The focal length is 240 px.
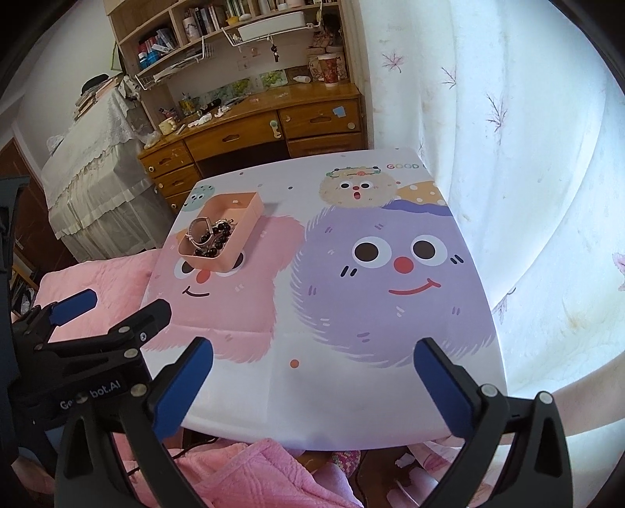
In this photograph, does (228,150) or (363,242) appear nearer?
(363,242)

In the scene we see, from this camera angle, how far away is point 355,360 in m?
0.301

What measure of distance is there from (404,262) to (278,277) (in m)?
0.212

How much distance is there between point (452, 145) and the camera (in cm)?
35.9

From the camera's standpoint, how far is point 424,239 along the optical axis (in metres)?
0.390

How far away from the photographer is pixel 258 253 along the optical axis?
0.440 metres

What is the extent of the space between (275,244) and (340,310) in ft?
0.600

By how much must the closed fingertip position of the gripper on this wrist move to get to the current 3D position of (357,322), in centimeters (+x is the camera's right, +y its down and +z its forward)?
(6.2, 3.9, 20.2)

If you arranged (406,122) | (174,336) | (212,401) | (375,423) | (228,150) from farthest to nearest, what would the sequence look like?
(228,150) > (406,122) > (174,336) > (212,401) > (375,423)

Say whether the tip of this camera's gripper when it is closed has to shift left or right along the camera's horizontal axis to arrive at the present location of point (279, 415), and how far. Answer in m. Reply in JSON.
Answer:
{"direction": "left", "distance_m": 0.046}

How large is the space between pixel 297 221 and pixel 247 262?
0.127 meters

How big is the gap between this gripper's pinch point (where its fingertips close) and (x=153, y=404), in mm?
91

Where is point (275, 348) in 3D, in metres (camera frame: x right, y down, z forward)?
(-0.054, 0.115, 0.330)

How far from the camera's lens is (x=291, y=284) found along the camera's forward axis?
1.271 feet

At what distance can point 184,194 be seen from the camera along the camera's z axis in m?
1.210

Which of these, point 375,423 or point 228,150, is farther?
point 228,150

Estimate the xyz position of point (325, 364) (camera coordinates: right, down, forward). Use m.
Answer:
(0.016, 0.129, 0.305)

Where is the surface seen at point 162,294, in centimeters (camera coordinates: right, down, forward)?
(-31.9, 5.3, 43.2)

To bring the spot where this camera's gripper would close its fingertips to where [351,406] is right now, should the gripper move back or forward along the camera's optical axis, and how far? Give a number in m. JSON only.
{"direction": "forward", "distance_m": 0.137}

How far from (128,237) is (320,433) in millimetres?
1777

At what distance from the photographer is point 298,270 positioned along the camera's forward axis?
40.1 centimetres

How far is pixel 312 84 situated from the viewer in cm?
98.3

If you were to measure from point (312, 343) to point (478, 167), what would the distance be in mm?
357

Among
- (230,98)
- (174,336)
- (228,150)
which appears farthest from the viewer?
(230,98)

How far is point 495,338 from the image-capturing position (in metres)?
0.267

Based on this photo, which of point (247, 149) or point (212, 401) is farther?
point (247, 149)

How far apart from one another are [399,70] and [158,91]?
1.443 meters
